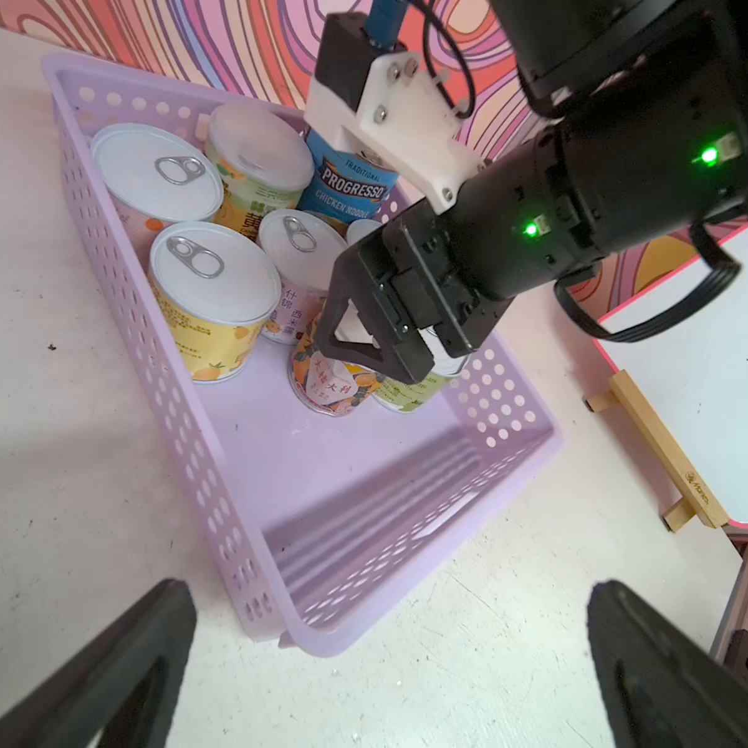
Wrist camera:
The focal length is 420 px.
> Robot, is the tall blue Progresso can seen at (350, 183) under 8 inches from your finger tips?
No
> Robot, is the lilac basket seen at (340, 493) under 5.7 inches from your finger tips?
No
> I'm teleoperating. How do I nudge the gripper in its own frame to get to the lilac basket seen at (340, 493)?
1.3 inches left, 4.5 inches down, 6.2 inches forward
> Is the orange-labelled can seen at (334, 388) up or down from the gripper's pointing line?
Down
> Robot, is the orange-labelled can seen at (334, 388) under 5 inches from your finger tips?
No
